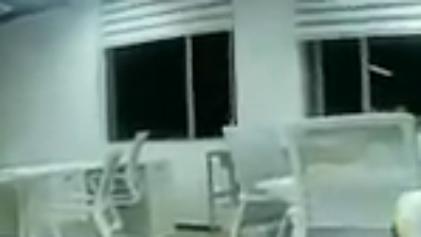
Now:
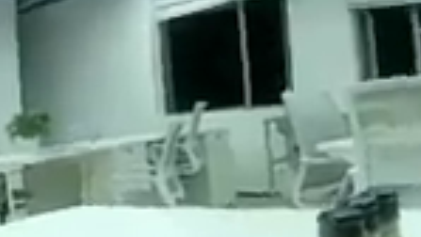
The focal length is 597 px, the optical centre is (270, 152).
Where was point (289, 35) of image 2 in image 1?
[236, 67]
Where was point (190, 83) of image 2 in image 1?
[133, 111]
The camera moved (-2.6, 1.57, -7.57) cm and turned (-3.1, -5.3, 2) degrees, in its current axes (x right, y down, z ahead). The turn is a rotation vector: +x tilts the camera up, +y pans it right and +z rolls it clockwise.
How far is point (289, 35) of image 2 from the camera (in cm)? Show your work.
Same point in image 1: (236, 67)
Lens distortion: small
With the camera's turn undone = (236, 67) rotated by (3.1, 5.3, -2) degrees = (288, 34)
Parallax in x = 288 - 289 = -1 px, too small to triangulate
Depth by eye ~ 513.0 cm
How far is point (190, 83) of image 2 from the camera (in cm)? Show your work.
Same point in image 1: (133, 111)
Lens distortion: small
With the camera's turn undone = (133, 111) rotated by (3.1, 5.3, -2) degrees = (188, 83)
Parallax in x = 188 - 190 = -2 px, too small to triangulate
Depth by eye ~ 560.1 cm
